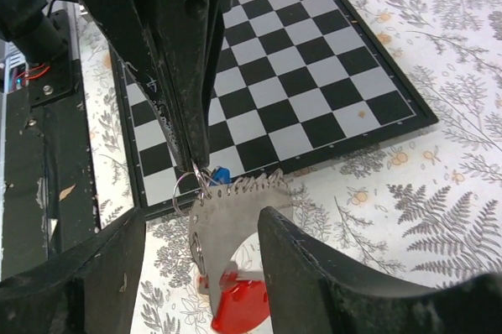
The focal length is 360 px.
how far till the fingertips are even with the chessboard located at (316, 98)
In cm, please. Just the number.
Answer: 23.2
Relative to my gripper, is the chessboard on the left or the right?
Answer: right
